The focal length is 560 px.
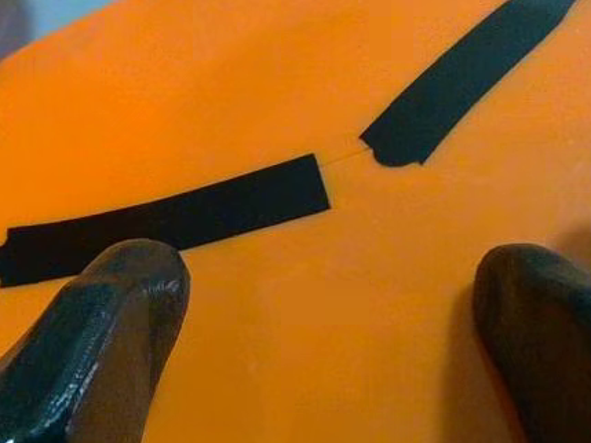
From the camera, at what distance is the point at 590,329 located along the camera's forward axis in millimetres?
69

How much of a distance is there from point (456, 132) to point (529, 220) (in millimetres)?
28

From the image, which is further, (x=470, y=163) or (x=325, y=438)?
(x=470, y=163)

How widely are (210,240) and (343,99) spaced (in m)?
0.050

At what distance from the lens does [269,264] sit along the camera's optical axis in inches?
4.48

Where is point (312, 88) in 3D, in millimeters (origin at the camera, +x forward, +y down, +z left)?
(143, -34, -4)

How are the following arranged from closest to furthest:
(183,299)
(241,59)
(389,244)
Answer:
(183,299)
(389,244)
(241,59)

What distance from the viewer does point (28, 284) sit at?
0.375ft

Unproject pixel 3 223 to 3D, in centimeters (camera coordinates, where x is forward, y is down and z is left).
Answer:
(12.4, 0.1, 6.5)

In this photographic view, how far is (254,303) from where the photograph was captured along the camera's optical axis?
10.8cm

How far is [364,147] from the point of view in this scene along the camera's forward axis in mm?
130

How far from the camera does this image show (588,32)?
0.465ft

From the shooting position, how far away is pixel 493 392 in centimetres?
9.5

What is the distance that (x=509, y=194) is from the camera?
11.7 cm

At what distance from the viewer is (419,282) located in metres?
0.108

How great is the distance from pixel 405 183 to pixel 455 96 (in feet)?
0.095

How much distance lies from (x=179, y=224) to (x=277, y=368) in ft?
0.133

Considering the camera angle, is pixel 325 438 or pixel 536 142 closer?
pixel 325 438

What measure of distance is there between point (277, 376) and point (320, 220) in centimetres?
3.5

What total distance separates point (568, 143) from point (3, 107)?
139 mm

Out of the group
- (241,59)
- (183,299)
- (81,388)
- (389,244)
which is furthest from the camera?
(241,59)

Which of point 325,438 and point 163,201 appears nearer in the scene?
point 325,438

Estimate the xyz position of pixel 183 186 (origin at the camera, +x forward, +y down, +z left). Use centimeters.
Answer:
(12.9, -0.8, 2.6)
